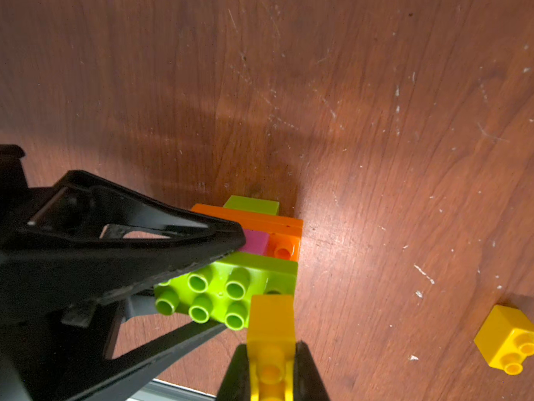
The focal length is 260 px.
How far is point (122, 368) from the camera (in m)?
0.117
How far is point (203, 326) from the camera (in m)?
0.139
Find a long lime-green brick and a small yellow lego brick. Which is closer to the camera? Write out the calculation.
Long lime-green brick: at (273, 272), depth ≈ 11.7 cm
Small yellow lego brick: at (508, 336), depth ≈ 15.6 cm
Comparison: 11.7 < 15.6
Closer to the camera: long lime-green brick
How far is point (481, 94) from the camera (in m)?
0.127
